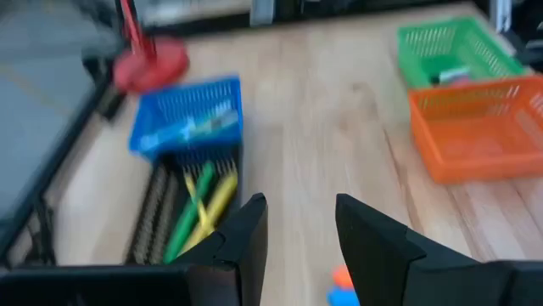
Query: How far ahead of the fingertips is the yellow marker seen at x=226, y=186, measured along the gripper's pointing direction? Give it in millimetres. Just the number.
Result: 214
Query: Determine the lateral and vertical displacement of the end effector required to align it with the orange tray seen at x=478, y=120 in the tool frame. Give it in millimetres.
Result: right: 260 / down: 23
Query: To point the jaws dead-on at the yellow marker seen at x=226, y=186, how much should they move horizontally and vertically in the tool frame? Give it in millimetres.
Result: left: 69 / down: 98
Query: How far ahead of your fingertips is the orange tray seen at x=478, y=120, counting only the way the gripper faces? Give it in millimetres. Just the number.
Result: 259
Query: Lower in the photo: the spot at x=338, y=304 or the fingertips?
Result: the spot at x=338, y=304
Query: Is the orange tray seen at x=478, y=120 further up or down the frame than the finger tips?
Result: up
